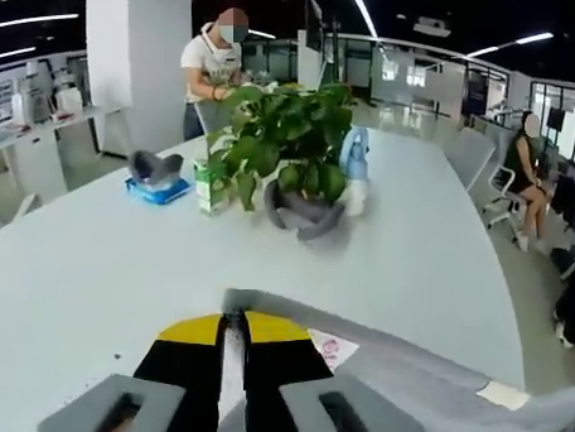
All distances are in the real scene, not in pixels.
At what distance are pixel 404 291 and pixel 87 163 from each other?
3763mm

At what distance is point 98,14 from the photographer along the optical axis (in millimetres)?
2064

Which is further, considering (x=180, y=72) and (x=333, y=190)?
(x=180, y=72)

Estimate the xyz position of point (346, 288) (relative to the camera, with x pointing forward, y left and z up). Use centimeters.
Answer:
(43.6, -10.2, -12.3)

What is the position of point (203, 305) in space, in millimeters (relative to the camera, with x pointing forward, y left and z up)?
(379, 124, -138)

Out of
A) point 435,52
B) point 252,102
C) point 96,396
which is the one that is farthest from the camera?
point 435,52

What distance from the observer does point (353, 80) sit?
560.8 centimetres

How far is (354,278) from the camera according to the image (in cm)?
45.8

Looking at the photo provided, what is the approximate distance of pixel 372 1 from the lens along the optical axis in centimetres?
375.5

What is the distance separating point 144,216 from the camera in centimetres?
56.6

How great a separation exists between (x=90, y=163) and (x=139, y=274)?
11.199 ft

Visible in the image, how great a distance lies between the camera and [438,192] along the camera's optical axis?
0.80 metres

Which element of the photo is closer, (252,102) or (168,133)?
(252,102)

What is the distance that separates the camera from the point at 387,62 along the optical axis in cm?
503.5

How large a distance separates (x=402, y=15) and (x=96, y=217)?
625.1 cm

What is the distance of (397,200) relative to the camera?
73.4cm

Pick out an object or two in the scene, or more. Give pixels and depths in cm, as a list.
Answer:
- white desk [64, 277]: 35.8 cm

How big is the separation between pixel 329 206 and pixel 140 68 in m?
3.01
